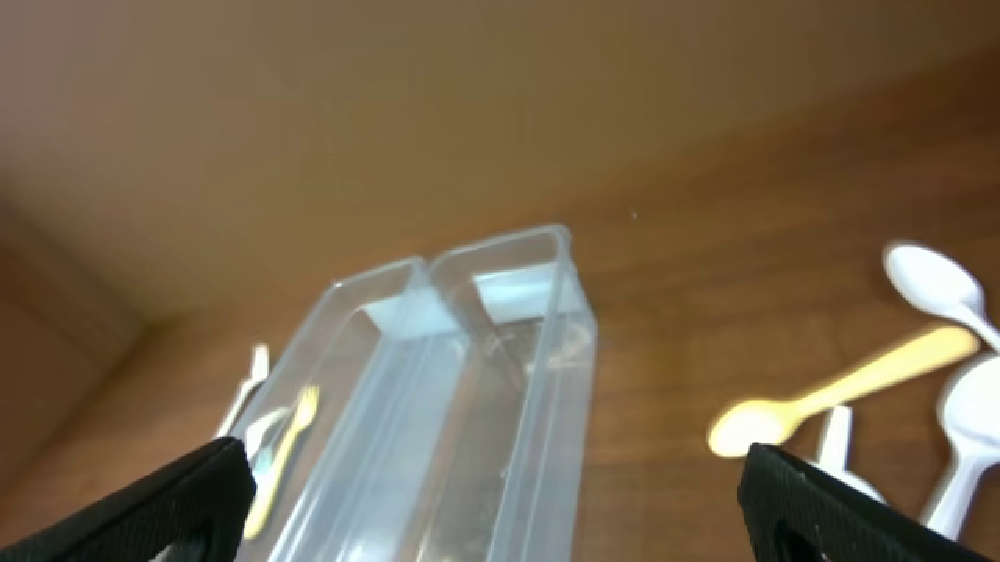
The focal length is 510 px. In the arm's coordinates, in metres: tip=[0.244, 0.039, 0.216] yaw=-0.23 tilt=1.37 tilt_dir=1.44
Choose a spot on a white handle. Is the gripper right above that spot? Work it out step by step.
White handle: at (949, 501)
Going straight down, the gripper lands: below the picture
Error right in the picture ≈ 0.133 m
Error up in the picture ≈ 0.073 m
Picture right, in the arm's axes = (cos(yaw), sin(yaw)) = (cos(-0.23), sin(-0.23)) = (0.974, -0.228)
Picture up, in the arm's axes = (-sin(yaw), cos(yaw)) = (0.228, 0.974)
Move = error right * picture right + error up * picture up = 0.133 * (0.974, -0.228) + 0.073 * (0.228, 0.974) = (0.146, 0.041) m
Target = tip + move = (0.244, 0.039) + (0.146, 0.041) = (0.390, 0.080) m
Distance to move = sqrt(0.146^2 + 0.041^2) = 0.152 m
Lined up (within 0.02 m)? 0.152 >= 0.02, so no
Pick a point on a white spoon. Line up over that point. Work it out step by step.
White spoon: at (939, 288)
Going straight down, the gripper lands: below the picture
Error right in the picture ≈ 0.203 m
Error up in the picture ≈ 0.193 m
Picture right, in the arm's axes = (cos(yaw), sin(yaw)) = (cos(-0.23), sin(-0.23)) = (0.974, -0.228)
Picture up, in the arm's axes = (-sin(yaw), cos(yaw)) = (0.228, 0.974)
Move = error right * picture right + error up * picture up = 0.203 * (0.974, -0.228) + 0.193 * (0.228, 0.974) = (0.242, 0.142) m
Target = tip + move = (0.244, 0.039) + (0.242, 0.142) = (0.486, 0.181) m
Distance to move = sqrt(0.242^2 + 0.142^2) = 0.281 m
Lined up already (within 0.02 m)? 0.281 >= 0.02, so no
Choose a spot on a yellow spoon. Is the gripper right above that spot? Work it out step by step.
Yellow spoon: at (758, 420)
Going straight down, the gripper lands: below the picture
Error right in the picture ≈ 0.072 m
Error up in the picture ≈ 0.139 m
Picture right, in the arm's axes = (cos(yaw), sin(yaw)) = (cos(-0.23), sin(-0.23)) = (0.974, -0.228)
Picture up, in the arm's axes = (-sin(yaw), cos(yaw)) = (0.228, 0.974)
Move = error right * picture right + error up * picture up = 0.072 * (0.974, -0.228) + 0.139 * (0.228, 0.974) = (0.102, 0.119) m
Target = tip + move = (0.244, 0.039) + (0.102, 0.119) = (0.346, 0.158) m
Distance to move = sqrt(0.102^2 + 0.119^2) = 0.157 m
Lined up (within 0.02 m)? 0.157 >= 0.02, so no
